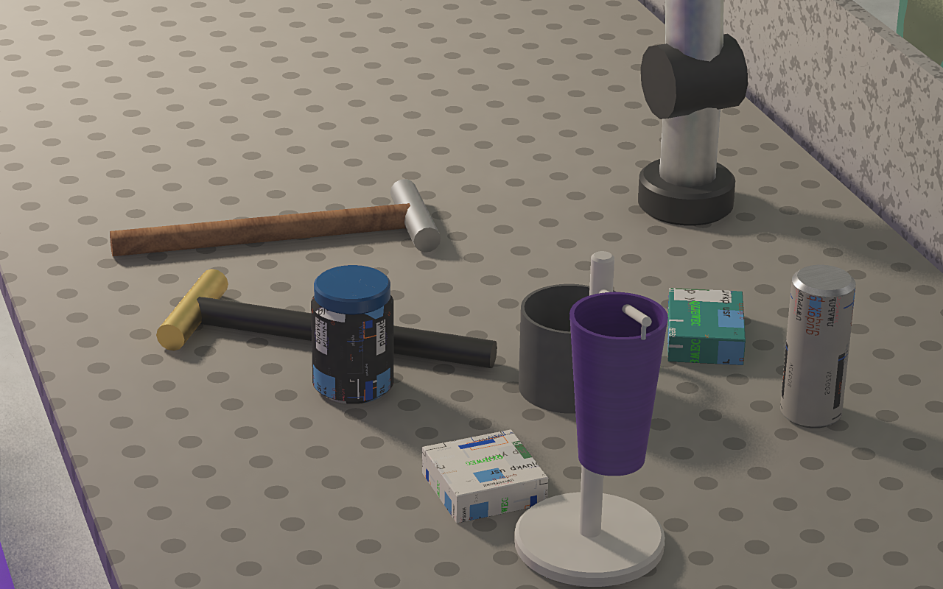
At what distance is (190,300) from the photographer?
2.13 meters

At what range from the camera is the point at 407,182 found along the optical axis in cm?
235.3

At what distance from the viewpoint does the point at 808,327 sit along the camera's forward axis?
1.95 metres

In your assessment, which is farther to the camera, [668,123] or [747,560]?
[668,123]

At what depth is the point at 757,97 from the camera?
2.74 meters

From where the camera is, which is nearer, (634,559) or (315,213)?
(634,559)

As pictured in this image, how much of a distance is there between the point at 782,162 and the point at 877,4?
294.4 cm

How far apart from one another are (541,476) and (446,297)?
35.6 cm

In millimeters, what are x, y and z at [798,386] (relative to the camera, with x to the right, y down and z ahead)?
(276, 77, 1984)

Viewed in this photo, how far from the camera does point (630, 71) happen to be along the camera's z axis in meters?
2.68

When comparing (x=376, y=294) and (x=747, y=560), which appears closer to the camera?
(x=747, y=560)

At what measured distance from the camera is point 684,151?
2.32 metres

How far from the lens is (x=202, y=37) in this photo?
2.75m

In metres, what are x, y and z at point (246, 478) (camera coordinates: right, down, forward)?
(-0.184, 0.150, 1.921)

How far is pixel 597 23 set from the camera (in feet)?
9.20

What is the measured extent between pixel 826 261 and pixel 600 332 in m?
0.69

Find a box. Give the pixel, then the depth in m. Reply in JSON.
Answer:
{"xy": [484, 475], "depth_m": 1.880}

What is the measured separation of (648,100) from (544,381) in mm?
422
